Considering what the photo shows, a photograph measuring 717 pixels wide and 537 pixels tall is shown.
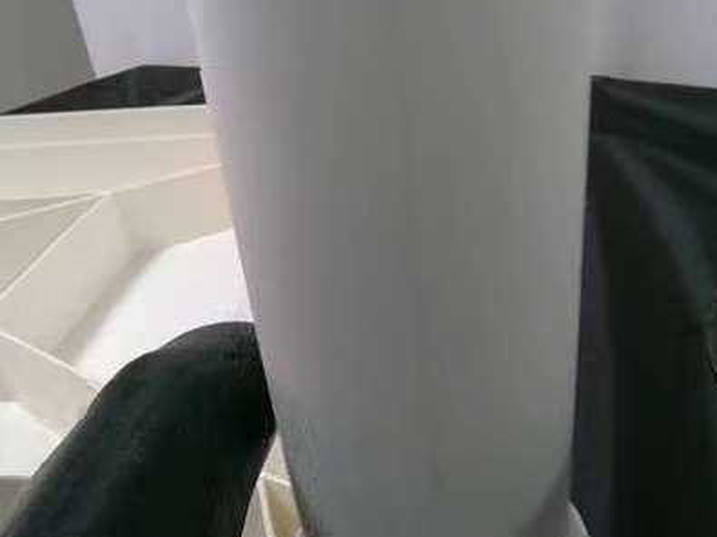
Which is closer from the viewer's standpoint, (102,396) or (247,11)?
(247,11)

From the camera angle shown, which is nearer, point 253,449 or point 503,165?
point 503,165

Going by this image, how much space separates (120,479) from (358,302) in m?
0.027

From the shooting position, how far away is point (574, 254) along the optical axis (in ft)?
0.217

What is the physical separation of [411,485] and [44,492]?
0.033 metres

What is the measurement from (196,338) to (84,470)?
24mm

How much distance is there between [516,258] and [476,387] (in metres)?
0.013

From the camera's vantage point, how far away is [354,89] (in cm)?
5.4

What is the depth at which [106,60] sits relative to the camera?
80.0 cm

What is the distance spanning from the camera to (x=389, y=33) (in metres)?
0.053

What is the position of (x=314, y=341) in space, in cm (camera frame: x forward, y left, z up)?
(6.5, 0.4, -0.6)

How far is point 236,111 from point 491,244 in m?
0.023

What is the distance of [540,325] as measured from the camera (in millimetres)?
65

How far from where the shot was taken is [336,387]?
6.7 cm

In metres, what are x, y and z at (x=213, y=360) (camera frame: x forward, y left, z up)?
(0.083, 0.016, -0.010)

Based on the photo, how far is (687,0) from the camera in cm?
46.7

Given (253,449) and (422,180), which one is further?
(253,449)

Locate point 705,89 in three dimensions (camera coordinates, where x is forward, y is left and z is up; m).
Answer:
(0.494, -0.245, 0.126)

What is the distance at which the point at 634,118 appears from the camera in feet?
1.680

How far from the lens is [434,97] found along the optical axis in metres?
0.054
